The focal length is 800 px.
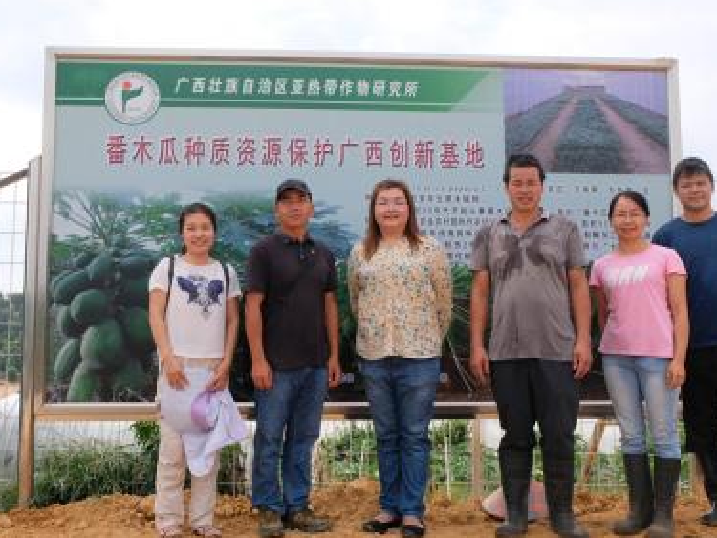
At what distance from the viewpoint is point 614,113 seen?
5.24 m

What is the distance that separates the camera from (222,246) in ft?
15.7

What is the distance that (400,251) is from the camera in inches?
159

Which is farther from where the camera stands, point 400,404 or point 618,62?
point 618,62

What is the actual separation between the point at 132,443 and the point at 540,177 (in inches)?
125

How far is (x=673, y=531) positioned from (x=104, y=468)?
3342 millimetres

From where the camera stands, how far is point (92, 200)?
4.65 meters

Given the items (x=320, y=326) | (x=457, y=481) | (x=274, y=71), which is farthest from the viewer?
(x=457, y=481)

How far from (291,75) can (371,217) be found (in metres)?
1.28

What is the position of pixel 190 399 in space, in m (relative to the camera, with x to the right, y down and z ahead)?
(-0.82, 0.63, 3.84)

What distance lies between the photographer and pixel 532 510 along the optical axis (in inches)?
177

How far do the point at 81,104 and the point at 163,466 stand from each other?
88.2 inches

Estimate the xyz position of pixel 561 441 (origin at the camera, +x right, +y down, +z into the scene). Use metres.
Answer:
(0.96, 0.82, 3.96)

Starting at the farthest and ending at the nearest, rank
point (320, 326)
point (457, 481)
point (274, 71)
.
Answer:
point (457, 481)
point (274, 71)
point (320, 326)

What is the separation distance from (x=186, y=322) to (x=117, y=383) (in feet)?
3.41

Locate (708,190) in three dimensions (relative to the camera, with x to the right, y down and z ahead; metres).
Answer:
(1.77, -0.40, 4.25)

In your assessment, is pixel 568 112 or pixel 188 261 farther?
pixel 568 112

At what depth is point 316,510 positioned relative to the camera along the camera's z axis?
4636 millimetres

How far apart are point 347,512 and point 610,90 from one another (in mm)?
3098

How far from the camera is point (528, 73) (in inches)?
203

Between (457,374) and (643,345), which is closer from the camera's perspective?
(643,345)

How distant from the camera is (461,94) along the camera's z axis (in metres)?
5.06

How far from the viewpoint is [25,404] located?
455cm
